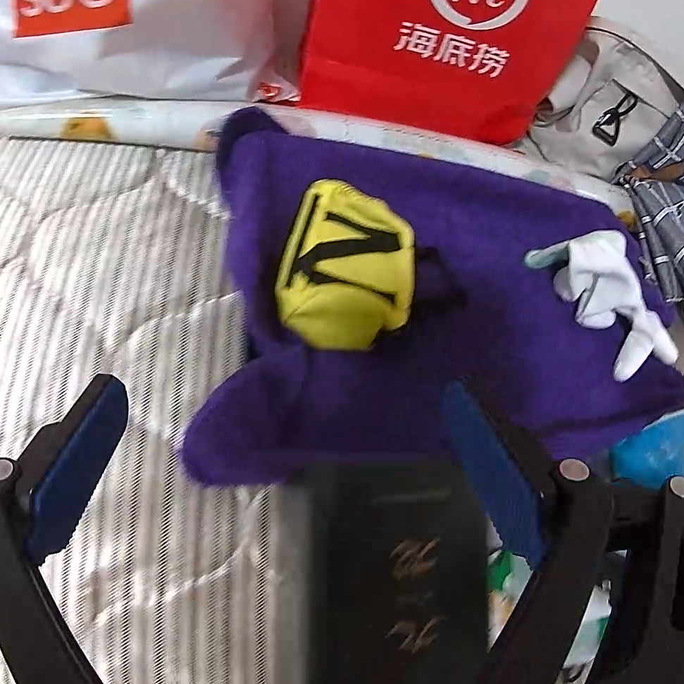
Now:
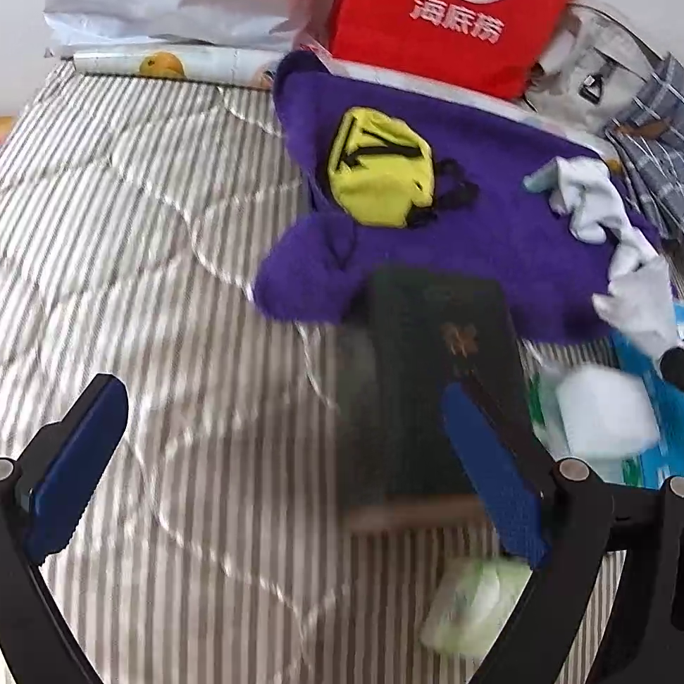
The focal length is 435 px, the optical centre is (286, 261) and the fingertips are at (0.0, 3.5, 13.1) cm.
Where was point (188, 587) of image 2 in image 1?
out of view
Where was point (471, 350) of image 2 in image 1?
[425, 566]
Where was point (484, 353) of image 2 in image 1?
[441, 566]
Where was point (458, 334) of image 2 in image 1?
[412, 550]
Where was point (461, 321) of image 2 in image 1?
[419, 536]
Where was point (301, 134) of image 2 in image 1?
[244, 235]
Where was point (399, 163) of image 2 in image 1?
[370, 264]
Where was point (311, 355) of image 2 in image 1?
[250, 522]
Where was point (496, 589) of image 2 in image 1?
out of view
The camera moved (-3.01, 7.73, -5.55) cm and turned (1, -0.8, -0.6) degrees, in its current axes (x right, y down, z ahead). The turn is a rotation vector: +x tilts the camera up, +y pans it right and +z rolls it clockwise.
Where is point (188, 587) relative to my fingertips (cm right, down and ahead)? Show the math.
Same point in image 1: out of view, so can't triangulate
Depth by eye ≈ 15.5 cm
Right of the camera ≈ -4.5 cm
Down from the camera ≈ 15.1 cm
Offset = (right, down, depth) - fingertips = (-4.5, 15.1, 15.5) - (0.0, 3.5, 13.1) = (-4.5, 11.6, 2.4) cm
If I closed now, would that point be between the fingertips? no
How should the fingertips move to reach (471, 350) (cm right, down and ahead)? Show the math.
Same point in image 1: (425, 566)
Lens distortion: too large to triangulate
Depth by eye ≈ 17.9 cm
Right of the camera ≈ 8.3 cm
Down from the camera ≈ 4.0 cm
Offset = (right, down, depth) - fingertips = (8.3, 4.0, 17.9) - (0.0, 3.5, 13.1) = (8.3, 0.5, 4.8) cm
If I closed now, would that point be between the fingertips? no
